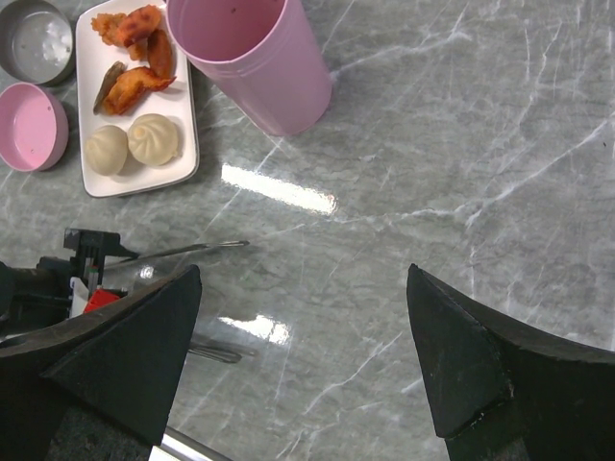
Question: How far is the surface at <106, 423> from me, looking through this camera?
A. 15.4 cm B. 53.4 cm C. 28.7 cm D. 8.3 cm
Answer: D

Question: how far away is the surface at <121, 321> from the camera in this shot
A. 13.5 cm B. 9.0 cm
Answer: B

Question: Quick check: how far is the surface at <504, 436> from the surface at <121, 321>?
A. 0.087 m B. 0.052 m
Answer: A

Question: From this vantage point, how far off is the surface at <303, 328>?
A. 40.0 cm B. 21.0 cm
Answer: A

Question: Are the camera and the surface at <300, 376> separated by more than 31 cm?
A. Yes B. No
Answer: A

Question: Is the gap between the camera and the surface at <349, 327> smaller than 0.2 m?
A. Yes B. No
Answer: B

